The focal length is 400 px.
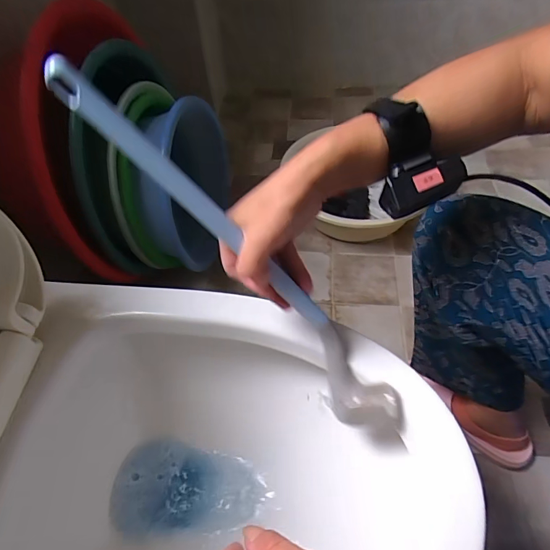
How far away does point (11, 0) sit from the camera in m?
0.721

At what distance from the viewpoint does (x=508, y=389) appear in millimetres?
568

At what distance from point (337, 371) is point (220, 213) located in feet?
0.633

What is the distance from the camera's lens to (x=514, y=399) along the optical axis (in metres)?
0.585

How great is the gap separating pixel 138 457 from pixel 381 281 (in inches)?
25.13

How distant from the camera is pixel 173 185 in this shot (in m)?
0.308

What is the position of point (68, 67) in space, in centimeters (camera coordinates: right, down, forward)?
(-13.5, -13.6, 26.1)

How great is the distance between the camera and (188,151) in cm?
87.4

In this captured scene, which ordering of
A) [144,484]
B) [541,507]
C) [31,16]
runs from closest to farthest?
[144,484] → [541,507] → [31,16]

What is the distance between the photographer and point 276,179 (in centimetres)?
32.0

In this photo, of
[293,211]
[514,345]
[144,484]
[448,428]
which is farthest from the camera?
[144,484]

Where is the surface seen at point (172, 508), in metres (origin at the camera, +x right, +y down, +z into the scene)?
(-0.122, 0.277, 0.471)

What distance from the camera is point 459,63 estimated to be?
12.87 inches

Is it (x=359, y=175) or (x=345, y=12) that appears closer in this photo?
(x=359, y=175)

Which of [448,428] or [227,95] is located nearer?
[448,428]

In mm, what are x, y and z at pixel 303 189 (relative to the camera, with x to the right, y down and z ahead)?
(22, -67, 311)

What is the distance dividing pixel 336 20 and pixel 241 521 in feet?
4.657

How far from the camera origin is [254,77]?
1.370 m

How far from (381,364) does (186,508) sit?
29.1 centimetres

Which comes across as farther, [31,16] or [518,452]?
[31,16]

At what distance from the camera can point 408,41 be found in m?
1.271

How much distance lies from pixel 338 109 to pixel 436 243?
0.963 meters

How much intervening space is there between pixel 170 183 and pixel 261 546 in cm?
25.5
